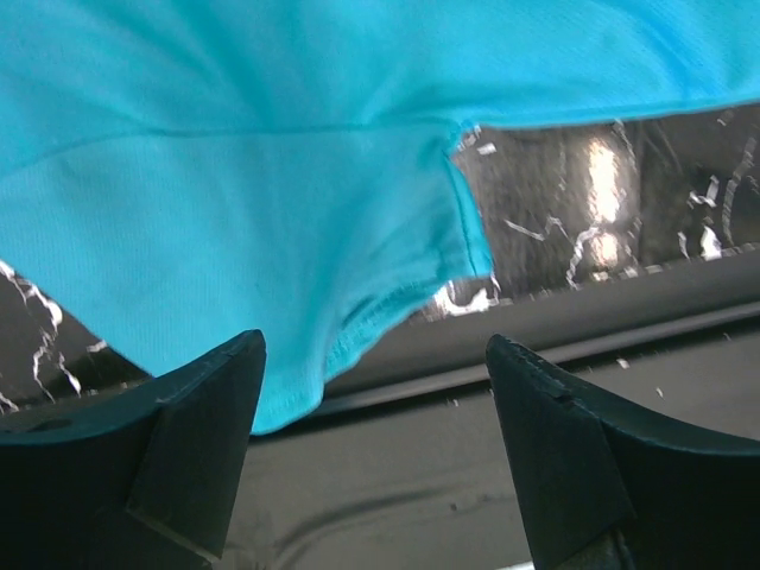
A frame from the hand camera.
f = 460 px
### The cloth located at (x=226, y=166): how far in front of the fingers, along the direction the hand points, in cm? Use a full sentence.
Along where the gripper points, the separation between its tips and the cloth is 5.0 cm.

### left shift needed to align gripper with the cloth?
yes

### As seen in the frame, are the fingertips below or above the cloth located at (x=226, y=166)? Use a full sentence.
In the frame, the fingertips are below the cloth located at (x=226, y=166).

